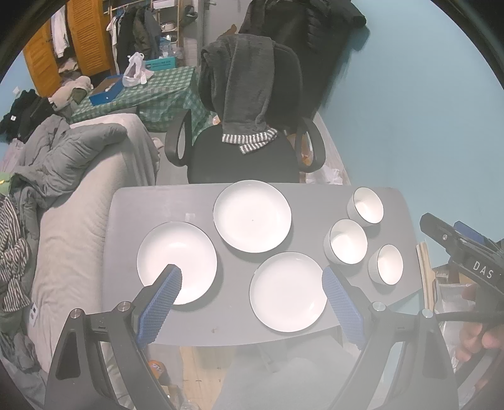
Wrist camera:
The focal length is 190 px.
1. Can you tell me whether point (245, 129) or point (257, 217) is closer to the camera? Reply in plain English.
Closer: point (257, 217)
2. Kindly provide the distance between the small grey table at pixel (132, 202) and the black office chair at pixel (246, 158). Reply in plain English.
Looks like 19.2 inches.
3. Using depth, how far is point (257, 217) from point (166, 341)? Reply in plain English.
About 13.2 inches apart.
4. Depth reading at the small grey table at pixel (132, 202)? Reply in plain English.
Looks like 16.0 inches.
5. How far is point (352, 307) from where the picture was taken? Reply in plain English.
Close to 2.8 inches.
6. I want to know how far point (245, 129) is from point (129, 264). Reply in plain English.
approx 27.4 inches
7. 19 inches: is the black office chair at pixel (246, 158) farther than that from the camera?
Yes.
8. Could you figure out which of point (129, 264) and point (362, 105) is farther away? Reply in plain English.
The more distant is point (362, 105).
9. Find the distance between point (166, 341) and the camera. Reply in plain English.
About 11.8 inches.
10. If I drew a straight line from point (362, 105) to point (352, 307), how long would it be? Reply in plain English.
Looks like 36.4 inches.
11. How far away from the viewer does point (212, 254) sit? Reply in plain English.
14.3 inches from the camera.
